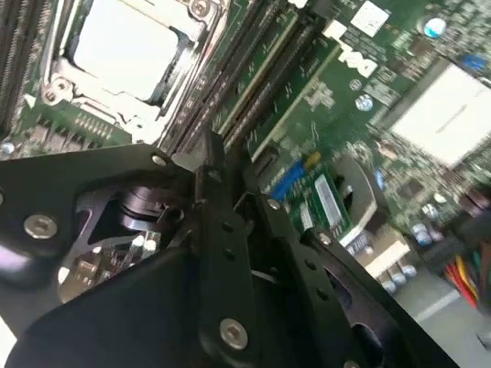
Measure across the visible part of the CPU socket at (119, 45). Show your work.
True size: about 7.8 cm
Edge pixels: (51, 31), (204, 63)
Size in pixels = sqrt((204 - 51)^2 + (63 - 31)^2) = 156 px
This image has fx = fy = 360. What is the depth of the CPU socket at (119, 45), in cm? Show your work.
Distance from the camera = focal length * true size / size in pixels = 360 * 7.8 / 156 = 18.0 cm
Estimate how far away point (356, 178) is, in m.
0.164
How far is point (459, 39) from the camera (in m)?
0.170
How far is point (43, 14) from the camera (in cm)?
17.7
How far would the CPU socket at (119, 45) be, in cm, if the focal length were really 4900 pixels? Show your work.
Distance from the camera = focal length * true size / size in pixels = 4900 * 7.8 / 156 = 245.0 cm
